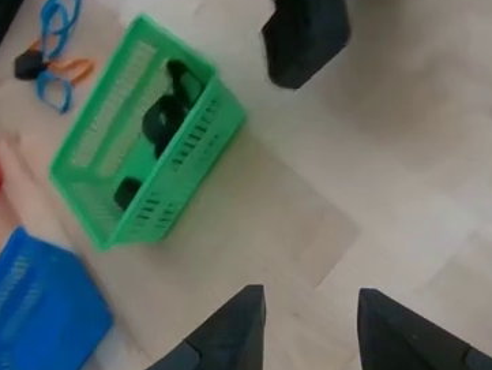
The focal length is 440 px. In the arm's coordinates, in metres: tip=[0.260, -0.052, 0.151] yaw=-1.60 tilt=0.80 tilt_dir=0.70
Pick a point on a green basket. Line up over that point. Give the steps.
Green basket: pixel (105, 156)
Where the gripper would land: (457, 313)
Offset right in the picture ≈ -0.271 m
Offset up in the picture ≈ 0.135 m
Picture right, in the arm's axes = (cos(yaw), sin(yaw)) = (cos(-1.60), sin(-1.60)) = (-0.029, -1.000)
Picture up, in the arm's axes = (-sin(yaw), cos(yaw)) = (1.000, -0.029)
Move = offset right × picture right + offset up × picture up = -0.271 × (-0.029, -1.000) + 0.135 × (1.000, -0.029) = (0.143, 0.267) m
Goal = tip + move = (0.260, -0.052) + (0.143, 0.267) = (0.403, 0.215) m
Distance to move = √(0.143² + 0.267²) = 0.303 m
Already lined up (within 0.02 m)? 0.303 ≥ 0.02, so no
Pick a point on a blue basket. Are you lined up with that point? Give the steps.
Blue basket: pixel (33, 326)
Where the gripper would land: (457, 313)
Offset right in the picture ≈ -0.390 m
Offset up in the picture ≈ -0.011 m
Picture right, in the arm's axes = (cos(yaw), sin(yaw)) = (cos(-1.60), sin(-1.60)) = (-0.029, -1.000)
Picture up, in the arm's axes = (-sin(yaw), cos(yaw)) = (1.000, -0.029)
Move = offset right × picture right + offset up × picture up = -0.390 × (-0.029, -1.000) + (-0.011) × (1.000, -0.029) = (0.000, 0.390) m
Goal = tip + move = (0.260, -0.052) + (0.000, 0.390) = (0.260, 0.338) m
Distance to move = √(0.000² + 0.390²) = 0.390 m
Lined up (within 0.02 m)? 0.390 ≥ 0.02, so no
